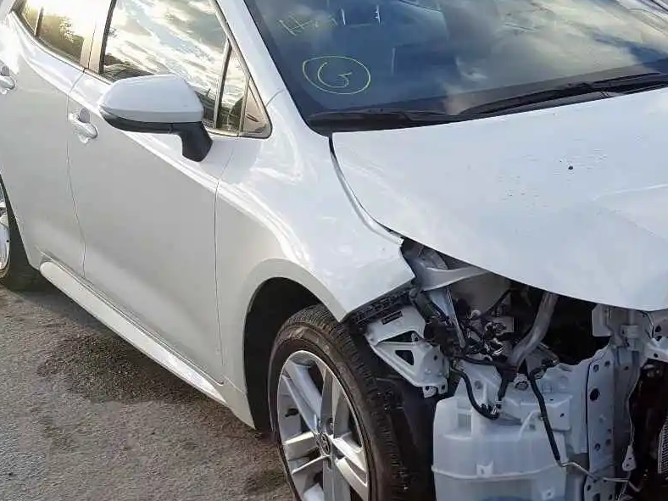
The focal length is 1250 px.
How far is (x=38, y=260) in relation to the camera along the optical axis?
5.58 metres

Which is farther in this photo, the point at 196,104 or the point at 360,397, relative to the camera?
the point at 196,104

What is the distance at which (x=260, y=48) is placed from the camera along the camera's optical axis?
394 centimetres

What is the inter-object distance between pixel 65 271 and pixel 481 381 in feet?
8.46

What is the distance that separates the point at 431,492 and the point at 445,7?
178 cm

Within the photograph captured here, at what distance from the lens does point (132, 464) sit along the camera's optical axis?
4339 mm

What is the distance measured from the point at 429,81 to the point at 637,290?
1.28m

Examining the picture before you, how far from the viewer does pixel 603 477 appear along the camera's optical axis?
311cm

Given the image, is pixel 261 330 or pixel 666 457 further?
pixel 261 330

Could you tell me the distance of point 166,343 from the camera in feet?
14.4

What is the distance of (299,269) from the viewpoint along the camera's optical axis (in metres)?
3.40

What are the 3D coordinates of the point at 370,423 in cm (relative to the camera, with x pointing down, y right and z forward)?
(44, 10, 324)

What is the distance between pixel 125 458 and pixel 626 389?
6.44 feet

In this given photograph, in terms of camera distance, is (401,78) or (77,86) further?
(77,86)

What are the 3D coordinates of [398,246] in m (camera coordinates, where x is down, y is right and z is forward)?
(-0.01, 0.17, 3.23)

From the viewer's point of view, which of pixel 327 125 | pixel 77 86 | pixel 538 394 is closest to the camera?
pixel 538 394

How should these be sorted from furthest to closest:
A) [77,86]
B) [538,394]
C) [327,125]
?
[77,86] > [327,125] > [538,394]

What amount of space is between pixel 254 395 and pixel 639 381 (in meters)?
1.29

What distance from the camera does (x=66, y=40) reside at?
16.8 ft

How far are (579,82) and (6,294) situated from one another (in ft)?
10.8

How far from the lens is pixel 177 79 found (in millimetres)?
3918

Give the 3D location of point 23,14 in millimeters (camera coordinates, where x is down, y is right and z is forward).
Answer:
(-1050, -1373, 5692)

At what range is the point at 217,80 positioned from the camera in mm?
4063
